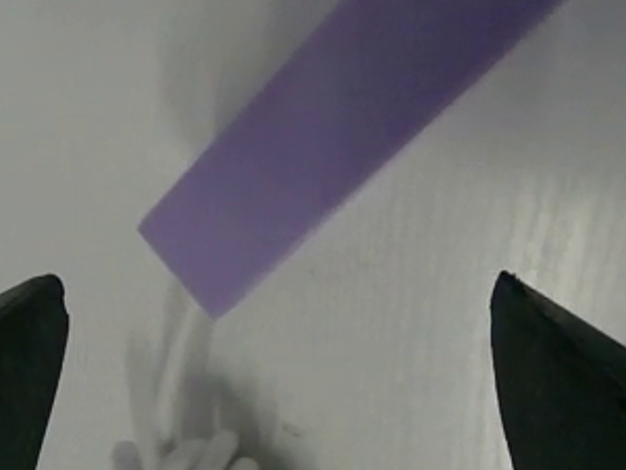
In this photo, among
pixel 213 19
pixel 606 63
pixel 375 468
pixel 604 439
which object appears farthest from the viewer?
pixel 375 468

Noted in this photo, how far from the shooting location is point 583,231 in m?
0.21

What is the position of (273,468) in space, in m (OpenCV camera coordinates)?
(-0.013, 0.076, 0.268)

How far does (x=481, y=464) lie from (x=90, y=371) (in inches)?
5.25

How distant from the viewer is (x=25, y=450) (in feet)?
0.43

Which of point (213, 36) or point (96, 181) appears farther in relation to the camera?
point (96, 181)

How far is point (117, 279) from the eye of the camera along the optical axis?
26.4 centimetres

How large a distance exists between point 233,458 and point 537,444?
0.546ft

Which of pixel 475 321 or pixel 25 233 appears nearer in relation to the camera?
pixel 475 321

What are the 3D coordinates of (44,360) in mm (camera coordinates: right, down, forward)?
(-46, 22, 141)

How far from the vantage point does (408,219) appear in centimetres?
22.3

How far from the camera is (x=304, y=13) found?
21.3 cm

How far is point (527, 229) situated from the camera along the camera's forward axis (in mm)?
213

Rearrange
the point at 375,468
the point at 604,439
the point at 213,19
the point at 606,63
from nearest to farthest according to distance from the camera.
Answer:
the point at 604,439 < the point at 606,63 < the point at 213,19 < the point at 375,468

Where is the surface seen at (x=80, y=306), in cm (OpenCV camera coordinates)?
(-7.8, 2.4, 27.4)

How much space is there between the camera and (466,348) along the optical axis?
230 millimetres

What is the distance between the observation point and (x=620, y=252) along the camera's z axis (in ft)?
0.68

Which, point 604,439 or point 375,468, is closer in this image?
point 604,439

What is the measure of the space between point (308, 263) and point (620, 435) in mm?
154

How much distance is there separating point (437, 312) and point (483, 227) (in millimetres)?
29

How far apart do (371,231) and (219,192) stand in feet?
0.18

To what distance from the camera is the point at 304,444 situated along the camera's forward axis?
260 mm

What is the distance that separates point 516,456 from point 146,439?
17.8cm
